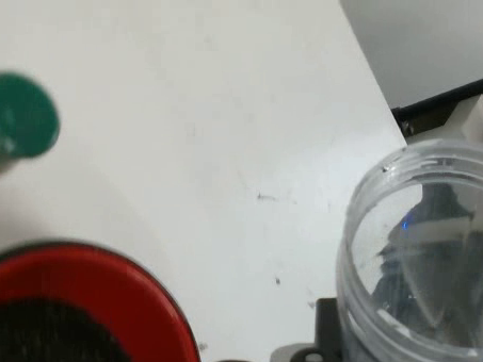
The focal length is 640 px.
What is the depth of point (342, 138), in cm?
64.2
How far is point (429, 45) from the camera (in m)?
1.05
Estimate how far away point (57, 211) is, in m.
0.38
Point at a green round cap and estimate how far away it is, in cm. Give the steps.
Location: (20, 117)
Edge pixels: (25, 76), (25, 158)
Size in pixels = 158 - 76 = 82 px
True size: about 3.4 cm
Distance = focal length * true size / size in pixels = 640 * 3.4 / 82 = 26.5 cm
